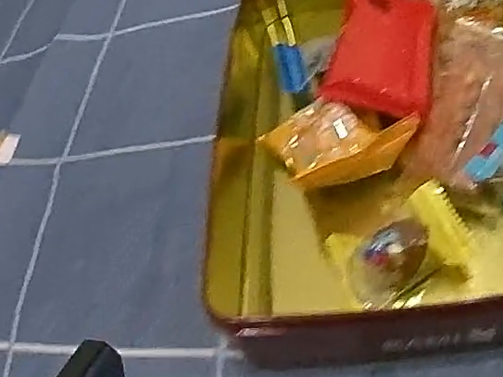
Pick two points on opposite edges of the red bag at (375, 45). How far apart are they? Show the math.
Actual size ≈ 5.2 cm
Endpoints: (339, 36), (431, 59)
Apparent size = √((431 − 339)² + (59 − 36)²) = 95 px
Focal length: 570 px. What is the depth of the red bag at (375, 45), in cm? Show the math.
Depth = focal length × actual size / apparent size = 570 × 5.2 / 95 = 31.2 cm
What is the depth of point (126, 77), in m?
0.371
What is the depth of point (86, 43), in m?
0.405
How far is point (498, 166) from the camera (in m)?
0.236
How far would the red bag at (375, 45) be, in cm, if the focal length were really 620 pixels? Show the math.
Depth = focal length × actual size / apparent size = 620 × 5.2 / 95 = 33.9 cm
